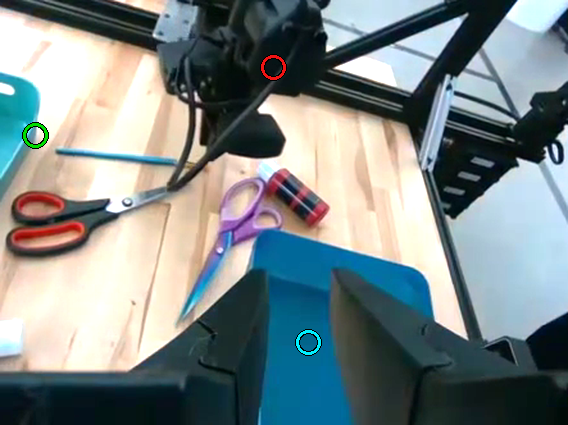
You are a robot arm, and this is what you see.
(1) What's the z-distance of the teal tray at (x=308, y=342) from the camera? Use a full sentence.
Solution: The camera sees the teal tray at (x=308, y=342) at a depth of 41.7 cm.
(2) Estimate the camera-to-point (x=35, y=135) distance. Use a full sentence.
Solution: Measured from the camera, point (x=35, y=135) is 44.3 cm away.
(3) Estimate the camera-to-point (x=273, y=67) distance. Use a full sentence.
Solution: From the lens, point (x=273, y=67) is about 33.2 cm away.
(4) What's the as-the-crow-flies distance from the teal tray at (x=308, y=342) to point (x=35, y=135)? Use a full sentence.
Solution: Taking depth into account, the teal tray at (x=308, y=342) and point (x=35, y=135) are 37.0 cm apart.
